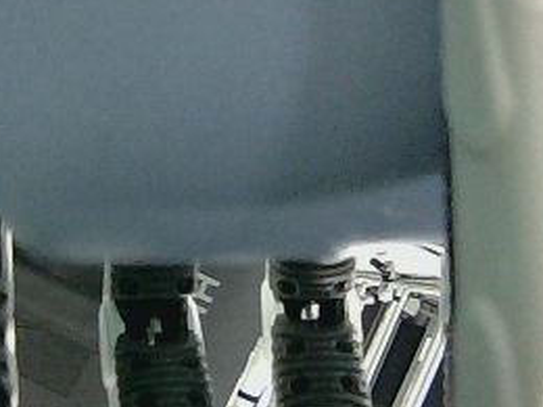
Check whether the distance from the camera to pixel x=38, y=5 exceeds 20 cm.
nope
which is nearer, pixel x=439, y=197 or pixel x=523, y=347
pixel x=523, y=347
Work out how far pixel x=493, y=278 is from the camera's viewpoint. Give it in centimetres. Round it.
approximately 8 cm
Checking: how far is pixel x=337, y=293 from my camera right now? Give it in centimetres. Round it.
approximately 21 cm
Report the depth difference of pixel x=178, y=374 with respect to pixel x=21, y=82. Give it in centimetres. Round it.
approximately 9 cm
